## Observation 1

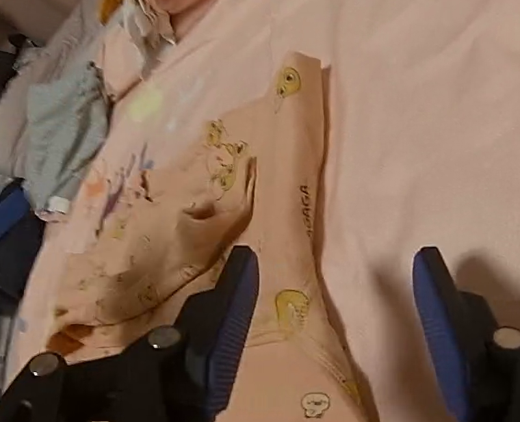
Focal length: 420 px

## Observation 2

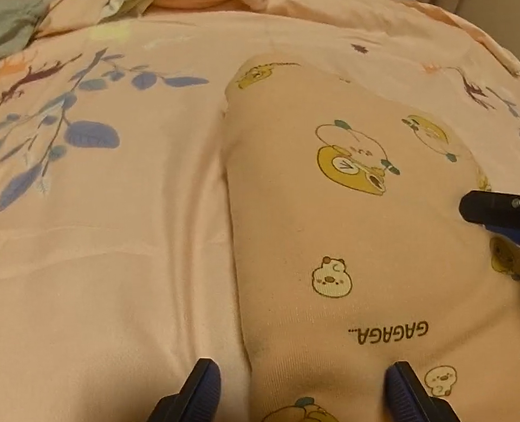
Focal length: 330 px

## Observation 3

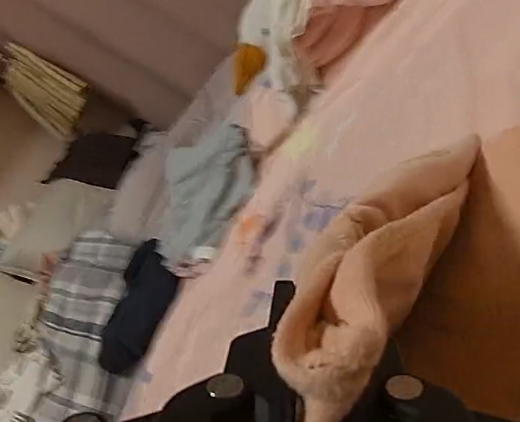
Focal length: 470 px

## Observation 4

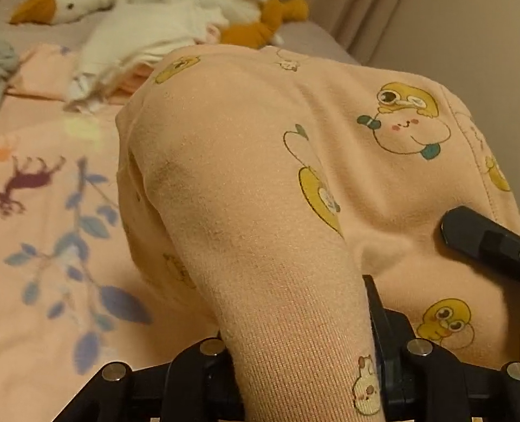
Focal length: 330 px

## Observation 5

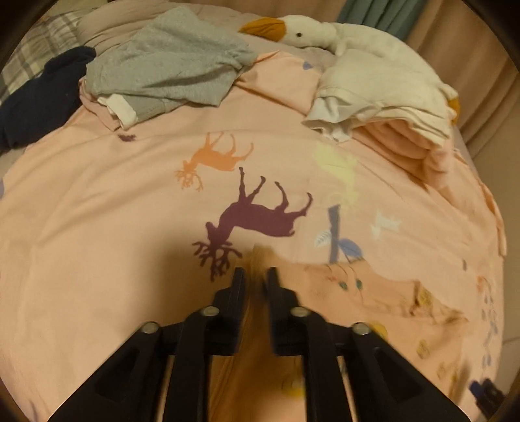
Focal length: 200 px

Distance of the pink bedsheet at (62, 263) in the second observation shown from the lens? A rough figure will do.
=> Roughly 0.13 m.
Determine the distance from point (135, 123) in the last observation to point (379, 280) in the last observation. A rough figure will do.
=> Straight line: 0.34 m.
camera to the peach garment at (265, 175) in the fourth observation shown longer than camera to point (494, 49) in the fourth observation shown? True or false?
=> false
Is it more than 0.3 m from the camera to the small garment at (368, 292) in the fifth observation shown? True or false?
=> false
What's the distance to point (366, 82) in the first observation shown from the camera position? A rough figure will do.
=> It's roughly 0.21 m from the lens.
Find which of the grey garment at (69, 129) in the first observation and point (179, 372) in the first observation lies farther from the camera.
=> the grey garment at (69, 129) in the first observation
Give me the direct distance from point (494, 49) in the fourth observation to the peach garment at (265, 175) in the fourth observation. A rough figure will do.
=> Looks like 1.43 m.
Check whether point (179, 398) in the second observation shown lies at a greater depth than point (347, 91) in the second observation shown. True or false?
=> false
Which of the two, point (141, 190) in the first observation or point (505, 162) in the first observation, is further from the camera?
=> My answer is point (141, 190) in the first observation.
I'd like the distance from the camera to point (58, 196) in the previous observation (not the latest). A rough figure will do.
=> I'd estimate 0.35 m.
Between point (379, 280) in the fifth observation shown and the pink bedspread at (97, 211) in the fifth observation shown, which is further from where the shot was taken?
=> Farther: point (379, 280) in the fifth observation shown
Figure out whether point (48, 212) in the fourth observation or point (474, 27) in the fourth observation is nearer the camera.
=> Going with point (48, 212) in the fourth observation.
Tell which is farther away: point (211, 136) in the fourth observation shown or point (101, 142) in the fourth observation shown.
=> Point (101, 142) in the fourth observation shown is more distant.
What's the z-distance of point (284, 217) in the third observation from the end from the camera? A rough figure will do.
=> 0.58 m or so.
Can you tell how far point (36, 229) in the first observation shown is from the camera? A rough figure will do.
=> Roughly 0.75 m from the viewpoint.
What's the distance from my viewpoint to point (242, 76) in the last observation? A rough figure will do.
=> Approximately 0.27 m.
